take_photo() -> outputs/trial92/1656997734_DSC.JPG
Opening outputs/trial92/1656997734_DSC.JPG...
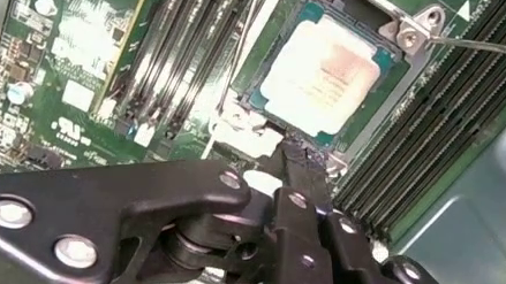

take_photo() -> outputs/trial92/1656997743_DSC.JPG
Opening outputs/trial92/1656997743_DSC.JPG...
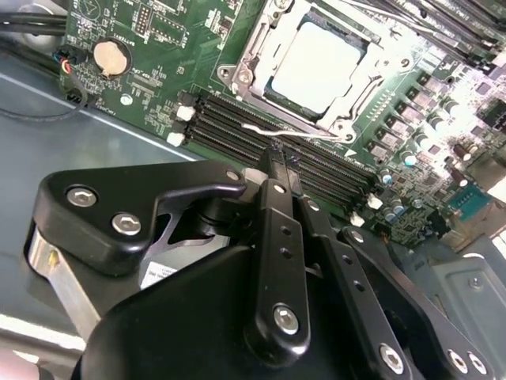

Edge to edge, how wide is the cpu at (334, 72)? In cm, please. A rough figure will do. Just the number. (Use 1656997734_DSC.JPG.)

4

